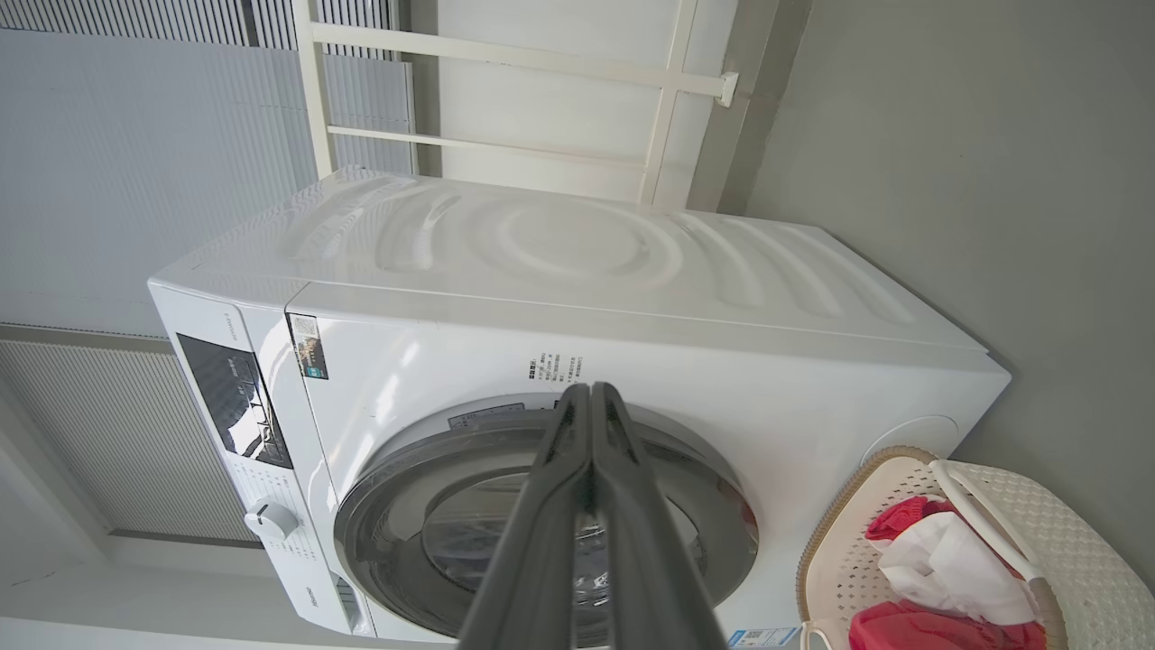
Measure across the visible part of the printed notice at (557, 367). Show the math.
True span ≈ 5.1 cm
Endpoints: (529, 366), (582, 368)
Span in the image = √((582 - 529)² + (368 - 366)²) = 53 px
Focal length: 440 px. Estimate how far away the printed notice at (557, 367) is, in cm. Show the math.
Distance = focal length × true span / span in the image = 440 × 5.1 / 53 = 42.3 cm
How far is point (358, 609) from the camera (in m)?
0.64
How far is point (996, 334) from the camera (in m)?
0.47
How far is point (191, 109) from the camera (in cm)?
105.1
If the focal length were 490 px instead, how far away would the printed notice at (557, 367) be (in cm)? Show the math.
Distance = focal length × true span / span in the image = 490 × 5.1 / 53 = 47.2 cm
